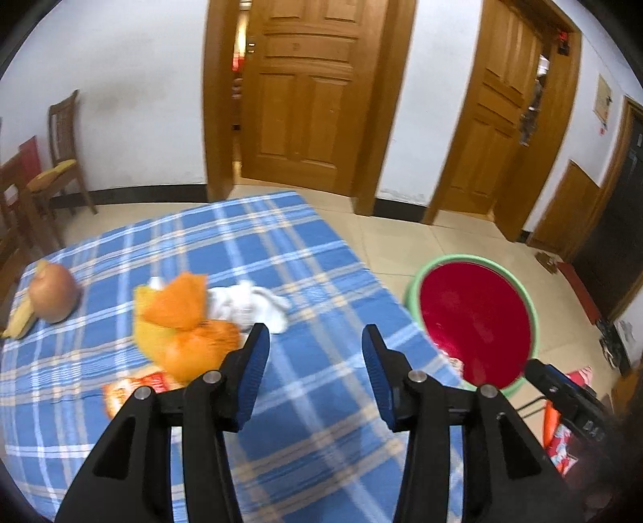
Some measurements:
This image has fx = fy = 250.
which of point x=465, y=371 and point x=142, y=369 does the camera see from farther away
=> Point x=465, y=371.
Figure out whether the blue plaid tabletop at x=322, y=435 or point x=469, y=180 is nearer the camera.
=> The blue plaid tabletop at x=322, y=435.
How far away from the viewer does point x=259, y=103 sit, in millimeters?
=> 1250 mm.
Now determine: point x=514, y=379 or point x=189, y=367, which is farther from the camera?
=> Point x=514, y=379.
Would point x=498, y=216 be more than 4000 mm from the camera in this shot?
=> No.
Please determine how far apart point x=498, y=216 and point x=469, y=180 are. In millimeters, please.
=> 504 mm.
